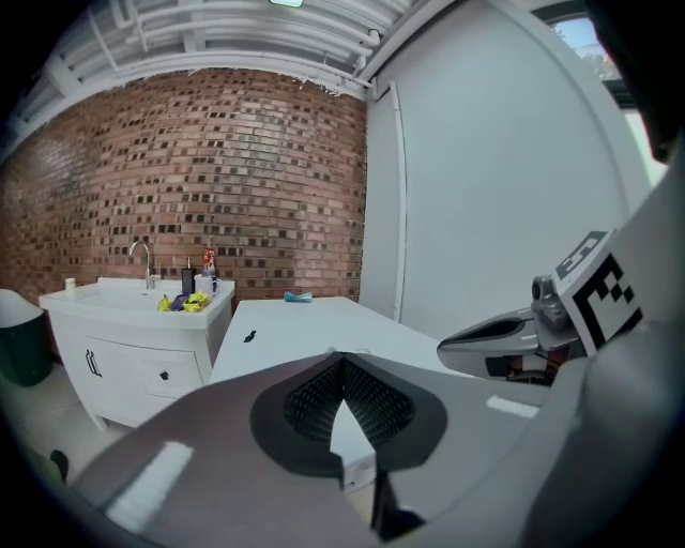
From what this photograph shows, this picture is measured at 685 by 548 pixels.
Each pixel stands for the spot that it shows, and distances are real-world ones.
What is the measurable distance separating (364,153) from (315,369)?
1453 millimetres

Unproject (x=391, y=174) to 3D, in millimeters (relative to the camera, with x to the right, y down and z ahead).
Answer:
(302, -608, 886)

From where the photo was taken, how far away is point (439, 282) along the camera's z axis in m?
0.645

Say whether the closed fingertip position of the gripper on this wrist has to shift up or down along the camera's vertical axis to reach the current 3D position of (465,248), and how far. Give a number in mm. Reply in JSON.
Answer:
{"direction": "up", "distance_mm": 150}

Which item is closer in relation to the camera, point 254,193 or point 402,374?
point 402,374

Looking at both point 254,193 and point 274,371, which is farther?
point 254,193

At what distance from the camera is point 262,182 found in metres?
0.839

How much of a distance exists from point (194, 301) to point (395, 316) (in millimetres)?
902

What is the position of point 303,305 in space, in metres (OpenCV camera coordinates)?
(-0.187, 0.156, 0.756)

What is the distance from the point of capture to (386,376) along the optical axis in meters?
0.076

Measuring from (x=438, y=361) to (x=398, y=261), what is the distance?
21.83 inches

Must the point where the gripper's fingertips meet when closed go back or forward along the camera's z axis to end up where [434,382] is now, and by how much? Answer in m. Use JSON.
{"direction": "back", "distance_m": 0.044}

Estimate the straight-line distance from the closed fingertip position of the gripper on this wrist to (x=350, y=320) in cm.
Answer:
52.1

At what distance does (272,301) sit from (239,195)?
2.109 feet

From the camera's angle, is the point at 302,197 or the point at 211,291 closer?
the point at 211,291

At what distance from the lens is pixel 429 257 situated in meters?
0.688

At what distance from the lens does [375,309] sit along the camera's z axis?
40.43 inches

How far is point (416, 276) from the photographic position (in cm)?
75.1

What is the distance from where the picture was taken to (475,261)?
0.507m

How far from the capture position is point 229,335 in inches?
15.46

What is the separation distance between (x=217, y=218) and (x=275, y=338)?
0.787 metres

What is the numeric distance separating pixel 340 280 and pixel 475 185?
92.3 centimetres

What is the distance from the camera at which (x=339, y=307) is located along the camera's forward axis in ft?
2.515

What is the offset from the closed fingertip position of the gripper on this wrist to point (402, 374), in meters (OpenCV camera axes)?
(0.025, 0.002, -0.032)

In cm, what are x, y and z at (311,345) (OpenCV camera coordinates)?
(-8.1, 19.4, 40.9)

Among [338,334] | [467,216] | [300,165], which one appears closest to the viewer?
[338,334]

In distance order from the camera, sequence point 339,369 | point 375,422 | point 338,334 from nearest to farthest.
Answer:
point 375,422 → point 339,369 → point 338,334
